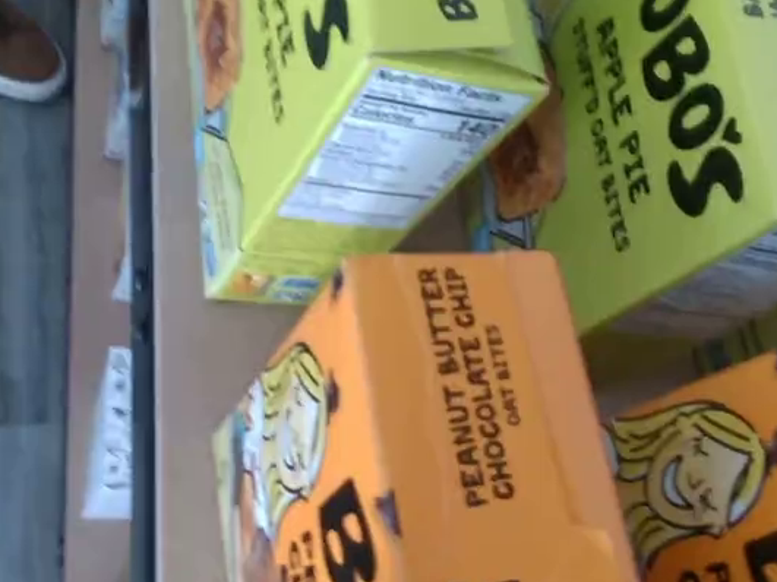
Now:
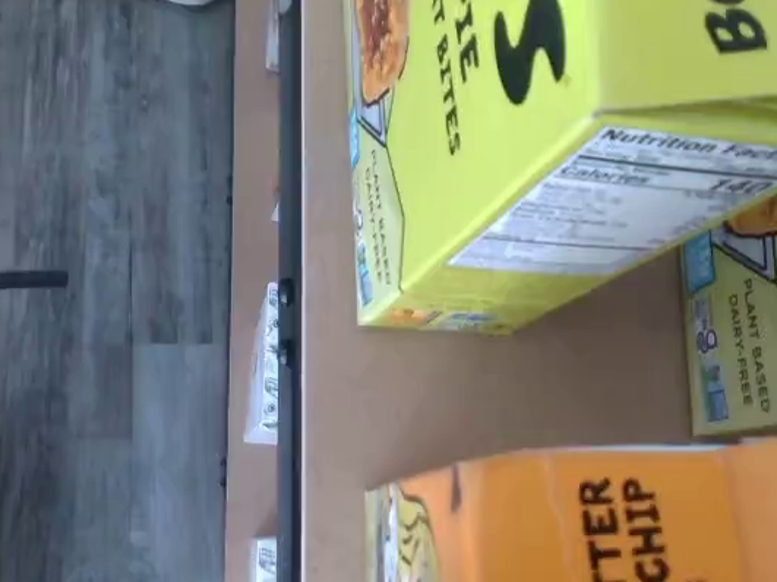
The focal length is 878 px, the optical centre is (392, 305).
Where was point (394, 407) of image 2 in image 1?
[238, 365]
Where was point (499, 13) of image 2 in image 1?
[306, 10]
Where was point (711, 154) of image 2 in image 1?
[450, 94]
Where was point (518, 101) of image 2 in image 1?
[321, 66]
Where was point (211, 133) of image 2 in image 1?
[49, 218]
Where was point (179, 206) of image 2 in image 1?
[14, 289]
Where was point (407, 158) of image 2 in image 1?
[244, 140]
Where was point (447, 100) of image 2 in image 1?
[272, 84]
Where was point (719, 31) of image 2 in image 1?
[446, 8]
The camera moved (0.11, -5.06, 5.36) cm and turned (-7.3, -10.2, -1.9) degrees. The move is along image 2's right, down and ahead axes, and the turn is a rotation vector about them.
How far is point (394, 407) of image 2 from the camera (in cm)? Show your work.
In image 1: (238, 365)
Lens distortion: small
Without the rotation = (238, 365) rotated by (7.3, 10.2, 1.9) degrees = (396, 250)
Disparity in y = 250 - 407 = -157 px
Pixels from centre = 250 - 305 = -55 px
Depth = (focal length × move down - pixels from centre × move ahead) / disparity = (878 × (-5.06) - (-55) × 5.36) / (-157) = (-4442.68 - (-294.8)) / (-157) = -4147.88 / (-157) = 26.4 cm
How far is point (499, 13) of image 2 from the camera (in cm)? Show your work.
In image 1: (306, 10)
Lens distortion: small
Without the rotation = (306, 10) rotated by (7.3, 10.2, 1.9) degrees = (475, -121)
Disparity in y = -121 - 13 = -134 px
Pixels from centre = -121 - 305 = -426 px
Depth = (focal length × move down - pixels from centre × move ahead) / disparity = (878 × (-5.06) - (-426) × 5.36) / (-134) = (-4442.68 - (-2283.36)) / (-134) = -2159.32 / (-134) = 16.1 cm
